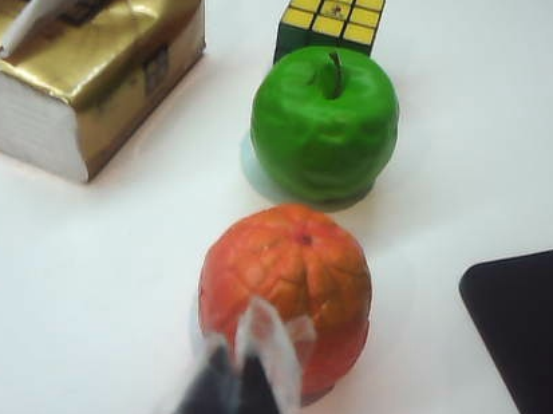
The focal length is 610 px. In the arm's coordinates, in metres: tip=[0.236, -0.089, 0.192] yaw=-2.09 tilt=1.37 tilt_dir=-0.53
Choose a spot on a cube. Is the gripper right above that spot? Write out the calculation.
Cube: pixel (331, 14)
Where the gripper would land: below the image
Gap right in the image ≈ 0.037 m
Gap up in the image ≈ 0.280 m
Image right, in the arm's axes = (cos(yaw), sin(yaw)) = (cos(-2.09), sin(-2.09)) = (-0.496, -0.868)
Image up, in the arm's axes = (-sin(yaw), cos(yaw)) = (0.868, -0.496)
Move = gap right × image right + gap up × image up = 0.037 × (-0.496, -0.868) + 0.280 × (0.868, -0.496) = (0.225, -0.171) m
Goal = tip + move = (0.236, -0.089) + (0.225, -0.171) = (0.461, -0.260) m
Length of the move = √(0.225² + (-0.171)²) = 0.283 m
Lined up (within 0.02 m)? 0.283 ≥ 0.02, so no
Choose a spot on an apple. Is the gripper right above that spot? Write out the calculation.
Apple: pixel (324, 122)
Where the gripper would land: below the image
Gap right in the image ≈ 0.029 m
Gap up in the image ≈ 0.175 m
Image right, in the arm's axes = (cos(yaw), sin(yaw)) = (cos(-2.09), sin(-2.09)) = (-0.496, -0.868)
Image up, in the arm's axes = (-sin(yaw), cos(yaw)) = (0.868, -0.496)
Move = gap right × image right + gap up × image up = 0.029 × (-0.496, -0.868) + 0.175 × (0.868, -0.496) = (0.138, -0.112) m
Goal = tip + move = (0.236, -0.089) + (0.138, -0.112) = (0.374, -0.201) m
Length of the move = √(0.138² + (-0.112)²) = 0.178 m
Lined up (within 0.02 m)? 0.178 ≥ 0.02, so no
